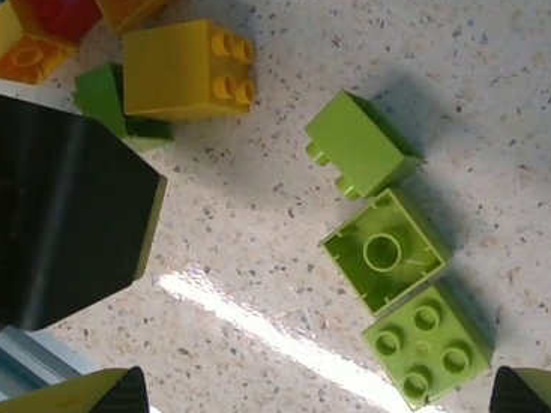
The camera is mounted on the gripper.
Is pulling the yellow brick seen at (189, 68) to the right in the photo a way to move it away from the green brick seen at (430, 346)? no
Claim one: the green brick seen at (430, 346) sits left of the yellow brick seen at (189, 68). Claim two: the green brick seen at (430, 346) sits right of the yellow brick seen at (189, 68). Which claim is false, the first claim or the second claim? the first claim
